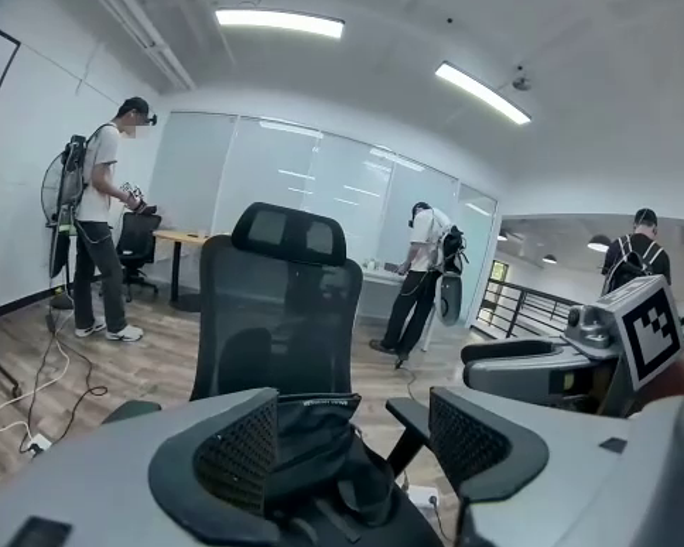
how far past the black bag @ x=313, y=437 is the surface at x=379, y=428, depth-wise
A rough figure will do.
0.7 m
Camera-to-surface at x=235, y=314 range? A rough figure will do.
0.6 m
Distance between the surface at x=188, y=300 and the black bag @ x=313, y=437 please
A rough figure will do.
2.5 m
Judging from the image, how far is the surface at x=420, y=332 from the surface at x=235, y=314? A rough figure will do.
1.8 m
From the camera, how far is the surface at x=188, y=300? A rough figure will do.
2.2 m
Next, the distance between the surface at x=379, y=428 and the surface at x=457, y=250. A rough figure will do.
1.5 m
